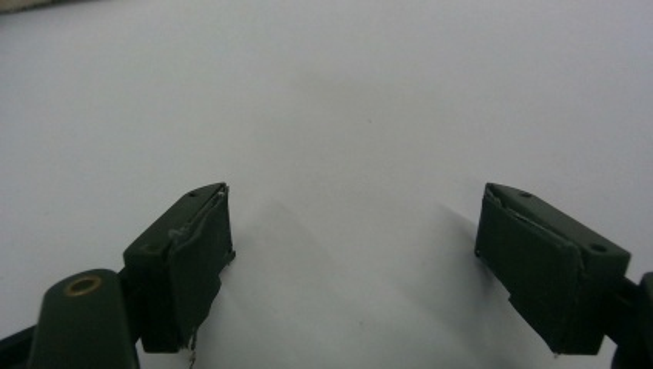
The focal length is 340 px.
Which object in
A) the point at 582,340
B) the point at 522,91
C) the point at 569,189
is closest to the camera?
the point at 582,340

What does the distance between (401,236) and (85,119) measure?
0.419 ft

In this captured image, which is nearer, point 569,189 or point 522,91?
point 569,189

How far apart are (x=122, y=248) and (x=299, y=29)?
0.389ft

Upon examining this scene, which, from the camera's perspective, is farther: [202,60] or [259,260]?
[202,60]

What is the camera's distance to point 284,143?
0.12m

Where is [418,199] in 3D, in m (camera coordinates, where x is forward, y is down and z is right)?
(0.113, 0.005, 0.031)

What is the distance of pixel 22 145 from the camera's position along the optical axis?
0.408ft

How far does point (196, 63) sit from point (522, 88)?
0.14 meters

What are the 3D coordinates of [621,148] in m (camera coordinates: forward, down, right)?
(0.124, -0.013, 0.111)

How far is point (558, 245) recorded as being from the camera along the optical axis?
0.206 feet

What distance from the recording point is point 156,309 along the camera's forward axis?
0.204 ft

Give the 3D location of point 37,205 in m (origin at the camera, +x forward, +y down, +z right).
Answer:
(0.112, 0.007, -0.097)

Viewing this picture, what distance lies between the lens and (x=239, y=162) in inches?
4.72

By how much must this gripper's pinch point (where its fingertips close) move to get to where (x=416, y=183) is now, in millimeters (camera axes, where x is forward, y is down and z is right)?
(3, -7, 22)

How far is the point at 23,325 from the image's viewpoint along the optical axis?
0.284 feet

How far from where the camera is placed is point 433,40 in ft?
0.51

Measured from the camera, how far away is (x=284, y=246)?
10.5cm

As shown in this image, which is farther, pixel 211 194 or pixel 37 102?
pixel 37 102

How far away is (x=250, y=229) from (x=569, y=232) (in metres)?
0.08

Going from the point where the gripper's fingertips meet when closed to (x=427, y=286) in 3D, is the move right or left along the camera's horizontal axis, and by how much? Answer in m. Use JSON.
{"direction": "right", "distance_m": 0.021}

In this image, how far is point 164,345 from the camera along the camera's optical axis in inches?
2.51

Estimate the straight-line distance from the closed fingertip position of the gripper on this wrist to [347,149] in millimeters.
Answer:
22

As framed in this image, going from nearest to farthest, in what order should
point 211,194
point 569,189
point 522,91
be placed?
point 211,194
point 569,189
point 522,91

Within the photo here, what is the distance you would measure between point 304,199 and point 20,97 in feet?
0.41

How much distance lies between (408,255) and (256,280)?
0.154ft

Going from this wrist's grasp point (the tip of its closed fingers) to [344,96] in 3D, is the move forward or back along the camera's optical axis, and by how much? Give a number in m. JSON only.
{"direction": "forward", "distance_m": 0.023}
